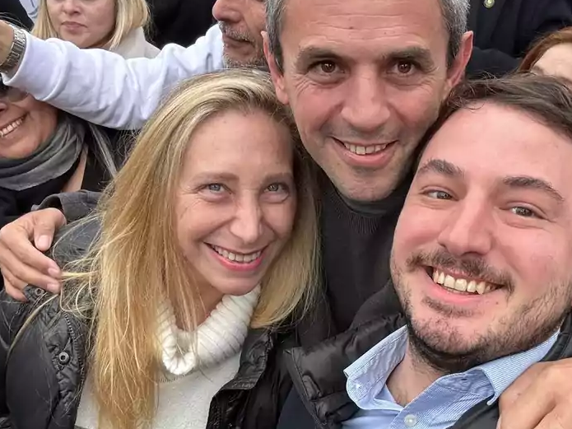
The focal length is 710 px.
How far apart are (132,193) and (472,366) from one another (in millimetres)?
1062

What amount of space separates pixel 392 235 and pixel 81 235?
37.9 inches

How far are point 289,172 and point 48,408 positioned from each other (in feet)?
2.88

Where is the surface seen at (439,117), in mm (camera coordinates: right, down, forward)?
(393, -249, 1809)

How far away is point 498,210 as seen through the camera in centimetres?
156

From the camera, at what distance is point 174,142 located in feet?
6.43

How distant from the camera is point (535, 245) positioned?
1504mm

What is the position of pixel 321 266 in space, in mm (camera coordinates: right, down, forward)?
(104, 150, 2063)

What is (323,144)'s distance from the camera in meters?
1.85

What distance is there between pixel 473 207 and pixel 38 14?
2.83m

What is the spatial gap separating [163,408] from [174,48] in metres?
1.66

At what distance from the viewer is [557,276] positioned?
1508 millimetres

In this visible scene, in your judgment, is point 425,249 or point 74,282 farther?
point 74,282

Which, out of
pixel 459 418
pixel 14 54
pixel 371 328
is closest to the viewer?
pixel 459 418

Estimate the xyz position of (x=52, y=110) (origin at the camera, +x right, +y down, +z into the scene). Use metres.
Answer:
(-0.90, -0.40, 2.85)

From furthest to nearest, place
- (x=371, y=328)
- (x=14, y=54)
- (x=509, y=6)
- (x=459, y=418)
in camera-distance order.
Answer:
(x=509, y=6) → (x=14, y=54) → (x=371, y=328) → (x=459, y=418)

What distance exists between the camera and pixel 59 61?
2.67 meters

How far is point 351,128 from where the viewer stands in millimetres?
1770

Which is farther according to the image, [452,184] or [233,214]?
[233,214]

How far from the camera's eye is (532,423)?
1268 millimetres

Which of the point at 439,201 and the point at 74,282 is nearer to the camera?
the point at 439,201

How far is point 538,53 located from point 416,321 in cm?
154

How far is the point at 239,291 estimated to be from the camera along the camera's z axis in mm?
1910
